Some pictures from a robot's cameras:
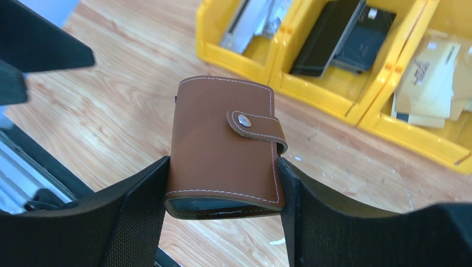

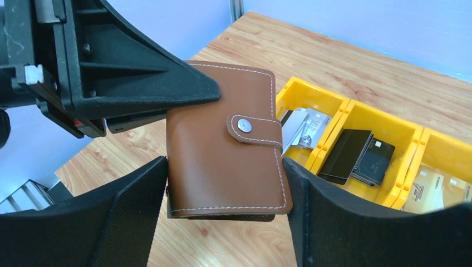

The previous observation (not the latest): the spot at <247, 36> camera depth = 34.2 centimeters
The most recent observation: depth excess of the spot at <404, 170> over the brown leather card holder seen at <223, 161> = 21.6 centimeters
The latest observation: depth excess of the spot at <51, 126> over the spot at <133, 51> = 34.2 centimeters
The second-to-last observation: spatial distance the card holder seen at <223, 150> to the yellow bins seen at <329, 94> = 20.9 centimeters
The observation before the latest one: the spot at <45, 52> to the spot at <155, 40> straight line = 27.3 centimeters
